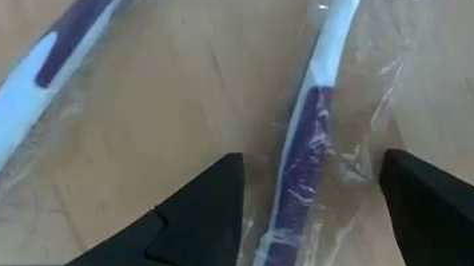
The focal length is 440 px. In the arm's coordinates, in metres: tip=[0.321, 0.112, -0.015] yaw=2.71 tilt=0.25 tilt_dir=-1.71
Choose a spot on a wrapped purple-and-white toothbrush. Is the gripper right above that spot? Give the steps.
Wrapped purple-and-white toothbrush: at (313, 118)
Spot straight below the gripper: (325, 174)
Offset right in the picture ≈ -0.003 m
Offset up in the picture ≈ 0.016 m
Picture right, in the arm's axes = (cos(yaw), sin(yaw)) = (cos(2.71), sin(2.71)) = (-0.908, 0.418)
Picture up, in the arm's axes = (-sin(yaw), cos(yaw)) = (-0.418, -0.908)
Move = offset right · picture right + offset up · picture up = -0.003 · (-0.908, 0.418) + 0.016 · (-0.418, -0.908) = (-0.004, -0.016) m
Goal = tip + move = (0.321, 0.112) + (-0.004, -0.016) = (0.317, 0.096) m
Length of the move = √((-0.004)² + (-0.016)²) = 0.016 m
Lined up (within 0.02 m)? 0.016 < 0.02, so yes
